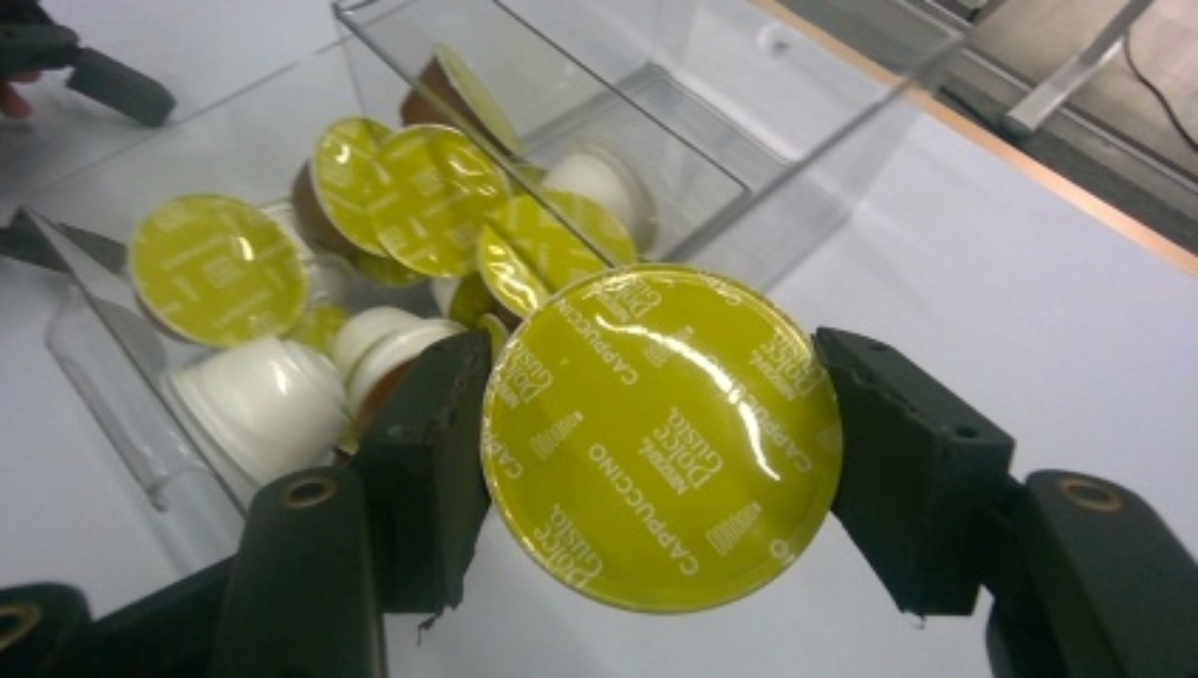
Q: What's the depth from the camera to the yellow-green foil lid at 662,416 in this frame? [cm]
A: It's roughly 8.9 centimeters from the lens.
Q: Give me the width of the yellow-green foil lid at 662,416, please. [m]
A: The yellow-green foil lid at 662,416: about 0.051 meters.
